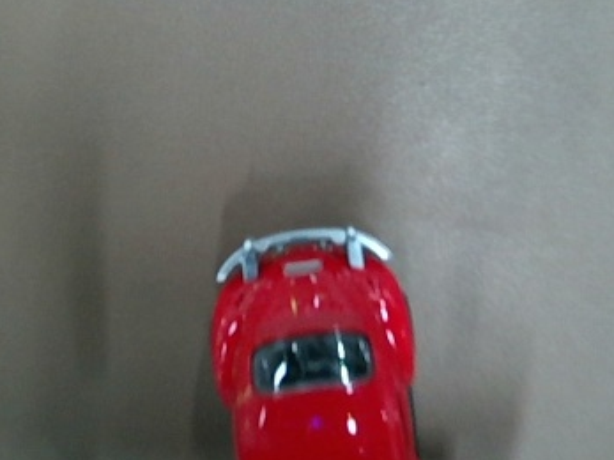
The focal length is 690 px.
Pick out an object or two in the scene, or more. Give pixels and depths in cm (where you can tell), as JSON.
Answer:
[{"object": "silver bumper", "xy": [303, 236], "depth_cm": 15.6}, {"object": "dark window", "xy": [312, 361]}, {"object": "car", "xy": [324, 459], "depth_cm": 12.4}]

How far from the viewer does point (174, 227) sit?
0.530ft

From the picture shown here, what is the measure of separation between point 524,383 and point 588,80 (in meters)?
0.074

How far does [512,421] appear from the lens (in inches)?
6.56

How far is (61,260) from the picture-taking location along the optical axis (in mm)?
162

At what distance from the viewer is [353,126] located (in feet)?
0.522

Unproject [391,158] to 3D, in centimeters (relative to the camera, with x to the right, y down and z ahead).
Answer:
(2.0, -1.7, 16.0)

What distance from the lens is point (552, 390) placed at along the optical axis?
0.166 m

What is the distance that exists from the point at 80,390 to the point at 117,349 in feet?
0.045

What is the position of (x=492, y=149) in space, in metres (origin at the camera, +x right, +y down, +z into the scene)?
(0.044, -0.019, 0.160)

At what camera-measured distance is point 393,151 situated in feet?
0.524

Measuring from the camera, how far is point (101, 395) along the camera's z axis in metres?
0.166

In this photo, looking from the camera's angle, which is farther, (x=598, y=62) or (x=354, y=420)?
(x=598, y=62)

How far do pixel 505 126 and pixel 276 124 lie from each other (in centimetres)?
5.3

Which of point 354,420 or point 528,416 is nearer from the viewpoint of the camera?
point 354,420

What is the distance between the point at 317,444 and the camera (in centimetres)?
12.4

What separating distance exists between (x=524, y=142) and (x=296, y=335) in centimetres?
7.3
